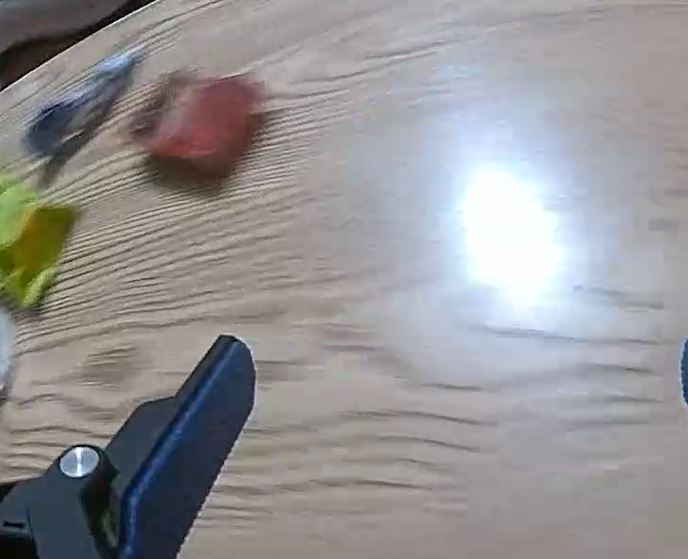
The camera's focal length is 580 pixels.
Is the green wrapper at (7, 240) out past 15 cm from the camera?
Yes
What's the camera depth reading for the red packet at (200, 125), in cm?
The depth is 31.3 cm.
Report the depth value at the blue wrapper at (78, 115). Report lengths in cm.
39.7 cm, roughly.
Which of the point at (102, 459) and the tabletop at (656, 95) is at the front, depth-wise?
The point at (102, 459), it seems.
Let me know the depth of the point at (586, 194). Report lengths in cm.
Close to 22.3 cm.
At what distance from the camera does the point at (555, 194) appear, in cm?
Roughly 23.0 cm.
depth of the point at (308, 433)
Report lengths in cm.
It's 22.6 cm away.
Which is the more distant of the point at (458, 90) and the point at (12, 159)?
The point at (12, 159) is more distant.
